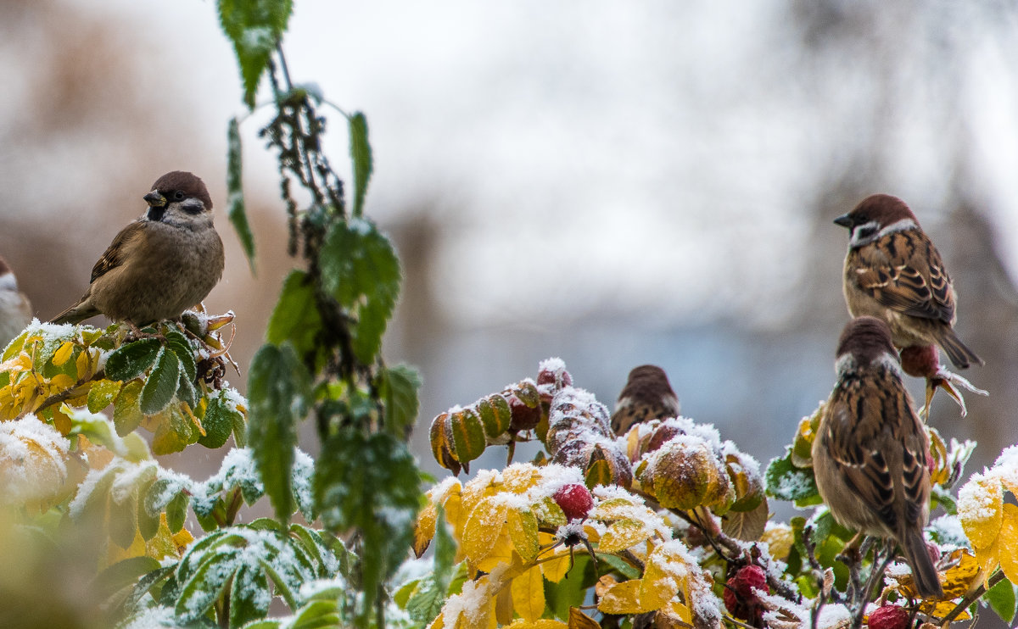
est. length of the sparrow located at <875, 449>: 130 millimetres.
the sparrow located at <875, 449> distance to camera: 527 millimetres.
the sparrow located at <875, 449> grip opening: 54 millimetres.
